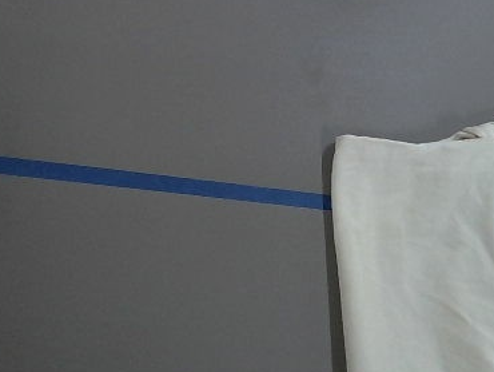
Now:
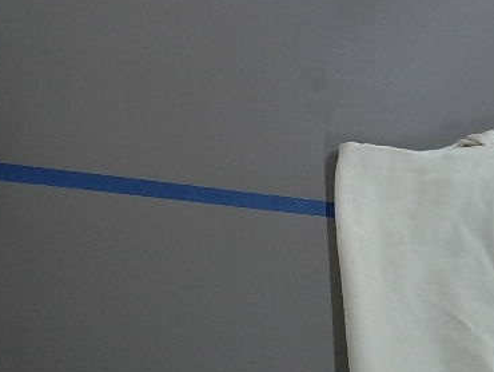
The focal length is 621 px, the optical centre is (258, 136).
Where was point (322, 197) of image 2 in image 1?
[319, 190]
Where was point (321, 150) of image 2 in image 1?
[318, 143]
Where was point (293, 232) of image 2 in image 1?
[289, 224]
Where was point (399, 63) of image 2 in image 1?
[397, 56]
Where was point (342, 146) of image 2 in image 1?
[339, 139]
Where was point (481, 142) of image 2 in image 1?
[478, 135]
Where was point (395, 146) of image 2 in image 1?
[392, 139]
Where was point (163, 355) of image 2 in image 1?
[160, 347]
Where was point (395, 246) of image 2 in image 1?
[392, 239]
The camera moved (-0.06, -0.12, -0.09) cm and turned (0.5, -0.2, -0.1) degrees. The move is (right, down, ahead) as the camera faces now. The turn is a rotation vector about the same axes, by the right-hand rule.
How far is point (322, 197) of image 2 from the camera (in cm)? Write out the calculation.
In image 1: (319, 190)
Lens distortion: small
Without the rotation = (319, 190) rotated by (-0.5, 0.2, 0.1) degrees = (321, 196)
Shift in x = 321 - 322 = -1 px, too small to triangulate
Depth by eye: about 40.0 cm
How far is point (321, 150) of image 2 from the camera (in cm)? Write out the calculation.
In image 1: (318, 143)
Lens distortion: small
Without the rotation = (318, 143) rotated by (-0.5, 0.2, 0.1) degrees = (320, 149)
Shift in x = 320 - 321 = -1 px, too small to triangulate
Depth by eye: about 40.9 cm
